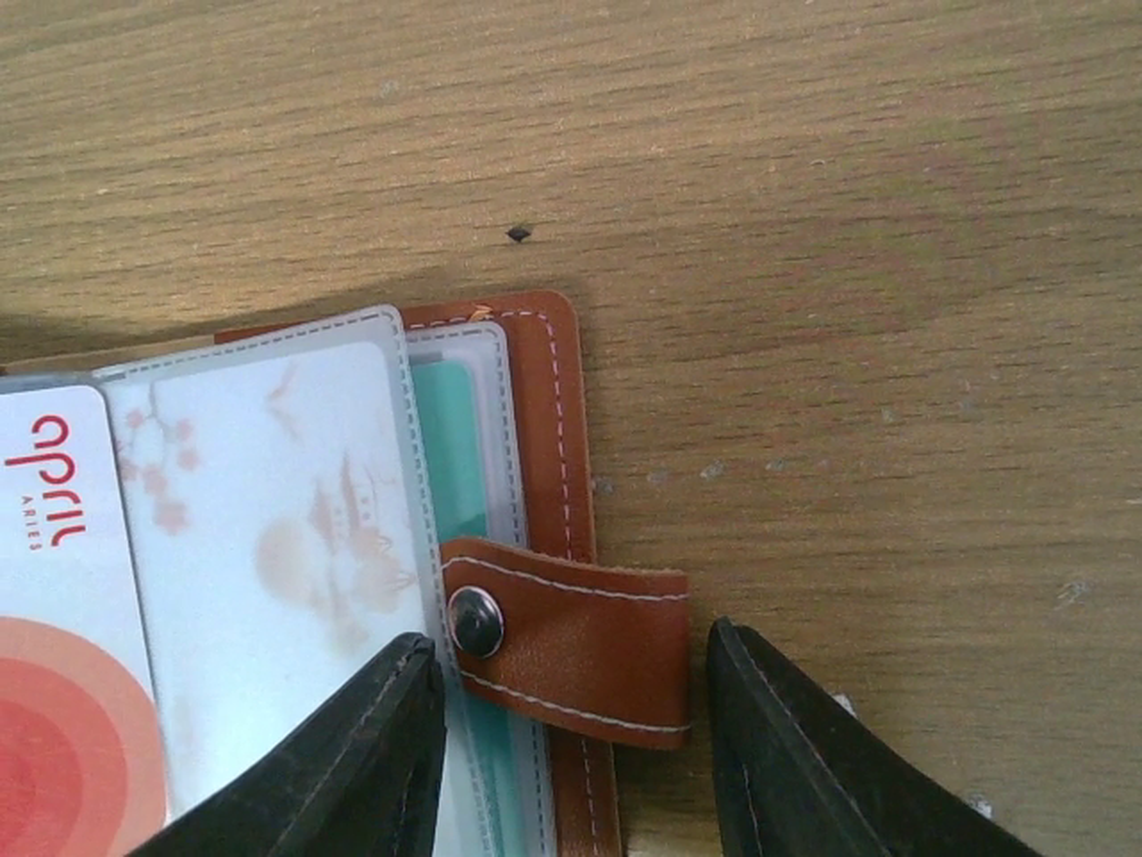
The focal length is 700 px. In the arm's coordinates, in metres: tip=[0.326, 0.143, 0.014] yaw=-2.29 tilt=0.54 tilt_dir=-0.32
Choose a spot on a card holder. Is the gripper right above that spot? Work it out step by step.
Card holder: pixel (589, 665)
Where the gripper would land: (577, 671)
Error right in the image ≈ 0.004 m
Error up in the image ≈ 0.003 m
Image right, in the arm's axes = (cos(yaw), sin(yaw)) = (cos(-2.29), sin(-2.29)) = (-0.659, -0.752)
Image up, in the arm's axes = (-sin(yaw), cos(yaw)) = (0.752, -0.659)
Move = error right × image right + error up × image up = 0.004 × (-0.659, -0.752) + 0.003 × (0.752, -0.659) = (0.000, -0.005) m
New position = tip + move = (0.326, 0.143) + (0.000, -0.005) = (0.326, 0.138) m
Length of the move = √(0.000² + (-0.005)²) = 0.005 m
Lined up (within 0.02 m)? 0.005 < 0.02, so yes
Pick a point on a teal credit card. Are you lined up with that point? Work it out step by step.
Teal credit card: pixel (446, 391)
Where the gripper would land: (577, 671)
Error right in the image ≈ -0.018 m
Error up in the image ≈ 0.039 m
Image right, in the arm's axes = (cos(yaw), sin(yaw)) = (cos(-2.29), sin(-2.29)) = (-0.659, -0.752)
Image up, in the arm's axes = (-sin(yaw), cos(yaw)) = (0.752, -0.659)
Move = error right × image right + error up × image up = -0.018 × (-0.659, -0.752) + 0.039 × (0.752, -0.659) = (0.041, -0.012) m
New position = tip + move = (0.326, 0.143) + (0.041, -0.012) = (0.367, 0.131) m
Length of the move = √(0.041² + (-0.012)²) = 0.043 m
Lined up (within 0.02 m)? 0.043 ≥ 0.02, so no
